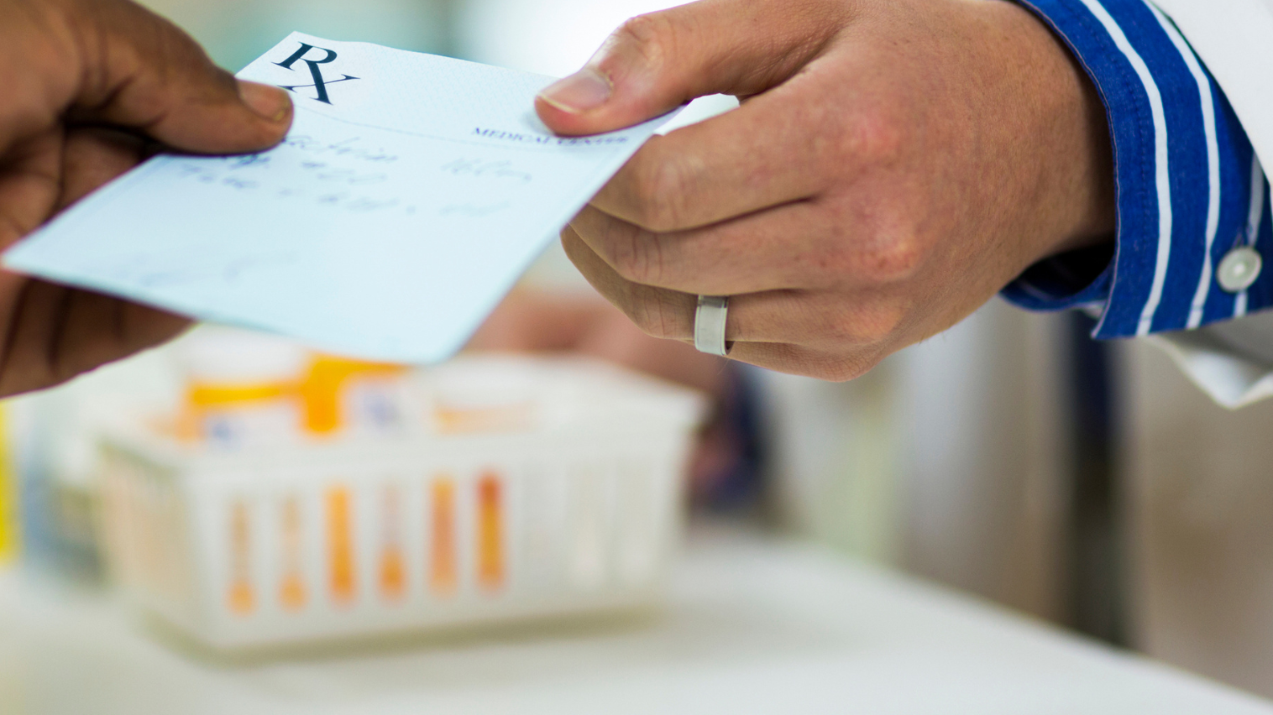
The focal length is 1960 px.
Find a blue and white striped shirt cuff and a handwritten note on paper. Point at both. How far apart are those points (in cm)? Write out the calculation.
Blue and white striped shirt cuff: at (1155, 174), depth ≈ 52.8 cm
Handwritten note on paper: at (343, 207), depth ≈ 46.3 cm
Offset across the image ≈ 21.3 cm
Depth offset = 52.8 − 46.3 = 6.5 cm
Straight-line distance = √(offset across the image² + depth offset²) = √(21.3² + 6.5²) = 22.3 cm
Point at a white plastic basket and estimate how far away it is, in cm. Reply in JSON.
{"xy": [405, 516], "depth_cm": 67.5}
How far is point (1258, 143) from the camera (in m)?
0.530
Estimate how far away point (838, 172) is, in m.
0.482
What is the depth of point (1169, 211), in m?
0.532
